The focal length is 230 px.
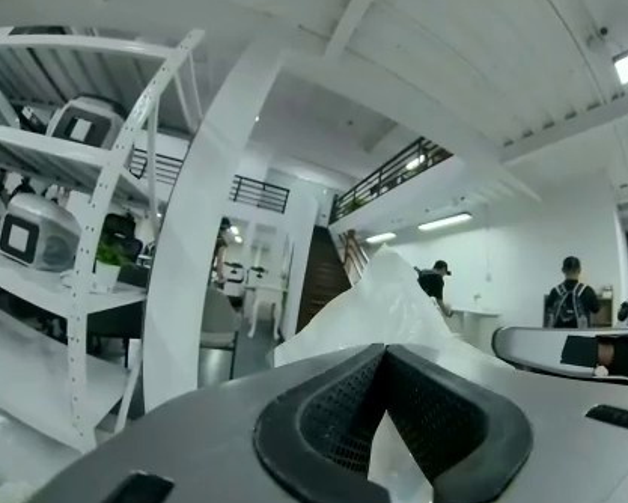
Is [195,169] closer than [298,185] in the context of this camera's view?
Yes

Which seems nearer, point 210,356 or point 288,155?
point 210,356

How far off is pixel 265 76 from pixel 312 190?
580.8 cm

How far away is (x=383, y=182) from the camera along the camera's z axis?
15.235ft

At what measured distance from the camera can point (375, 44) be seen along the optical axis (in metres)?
1.212

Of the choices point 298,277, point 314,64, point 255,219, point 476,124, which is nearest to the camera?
point 314,64

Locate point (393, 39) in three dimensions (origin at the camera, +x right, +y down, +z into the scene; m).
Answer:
(0.453, -1.468, 1.127)

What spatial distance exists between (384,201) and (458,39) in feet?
10.464

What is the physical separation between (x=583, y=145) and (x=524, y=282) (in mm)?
1926

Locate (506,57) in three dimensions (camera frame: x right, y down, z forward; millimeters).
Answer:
(1240, -1373, 871)

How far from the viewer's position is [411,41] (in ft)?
3.578

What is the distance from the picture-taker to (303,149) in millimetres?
6380

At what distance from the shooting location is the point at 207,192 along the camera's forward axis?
1085mm

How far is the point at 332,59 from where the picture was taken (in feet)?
4.317

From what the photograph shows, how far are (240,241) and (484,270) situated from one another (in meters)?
5.859

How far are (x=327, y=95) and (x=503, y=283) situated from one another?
5402 millimetres

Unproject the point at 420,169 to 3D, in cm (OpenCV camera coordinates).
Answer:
(177.2, -141.5, 340.5)

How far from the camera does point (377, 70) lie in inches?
54.99

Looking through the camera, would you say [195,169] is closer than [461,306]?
Yes

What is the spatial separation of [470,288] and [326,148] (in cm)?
545.6

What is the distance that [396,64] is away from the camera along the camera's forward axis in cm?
131.5

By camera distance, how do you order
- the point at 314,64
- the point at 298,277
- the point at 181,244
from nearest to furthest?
1. the point at 181,244
2. the point at 314,64
3. the point at 298,277

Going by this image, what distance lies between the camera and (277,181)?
673.8cm
